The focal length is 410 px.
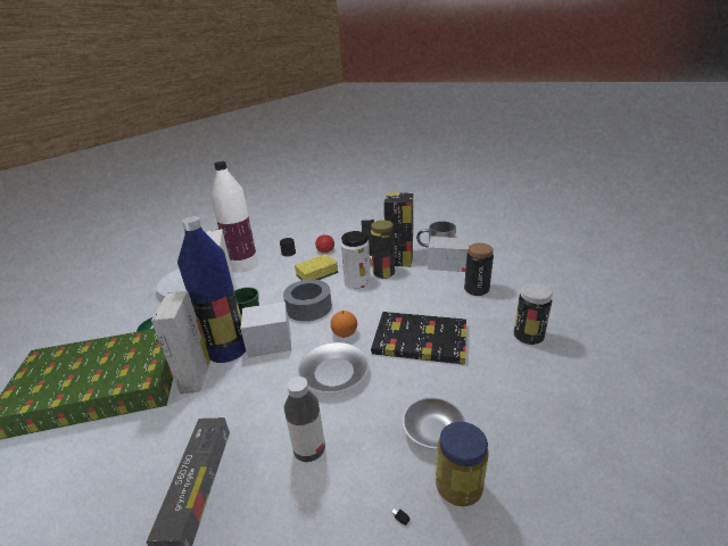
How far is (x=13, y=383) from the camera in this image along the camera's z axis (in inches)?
30.97

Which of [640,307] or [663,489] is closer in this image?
[663,489]

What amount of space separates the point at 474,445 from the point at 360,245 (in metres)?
0.589

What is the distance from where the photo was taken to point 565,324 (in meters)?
0.930

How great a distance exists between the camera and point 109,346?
2.849ft

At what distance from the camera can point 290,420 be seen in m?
0.624

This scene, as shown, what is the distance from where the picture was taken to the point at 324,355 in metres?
0.872

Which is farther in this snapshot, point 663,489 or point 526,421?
point 526,421

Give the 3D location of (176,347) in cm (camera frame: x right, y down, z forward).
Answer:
(-34.0, 13.5, 75.4)

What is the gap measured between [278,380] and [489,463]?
0.418 meters

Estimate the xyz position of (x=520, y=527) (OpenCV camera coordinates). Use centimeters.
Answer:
(21.3, 34.6, 56.5)

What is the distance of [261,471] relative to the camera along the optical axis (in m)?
0.659

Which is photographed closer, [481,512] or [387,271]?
[481,512]

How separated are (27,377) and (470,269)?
957mm

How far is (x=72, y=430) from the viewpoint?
0.749 metres

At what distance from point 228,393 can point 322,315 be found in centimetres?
28.6

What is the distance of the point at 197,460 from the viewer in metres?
0.636
